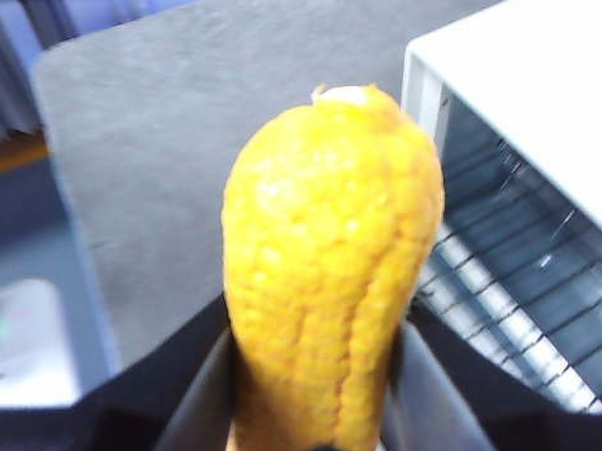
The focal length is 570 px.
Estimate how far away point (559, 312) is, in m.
0.43
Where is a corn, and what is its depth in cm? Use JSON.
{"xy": [330, 283], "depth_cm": 9.1}
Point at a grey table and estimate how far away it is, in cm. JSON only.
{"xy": [180, 80], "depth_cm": 66.8}
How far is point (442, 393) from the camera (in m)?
0.09
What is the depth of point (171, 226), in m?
0.53
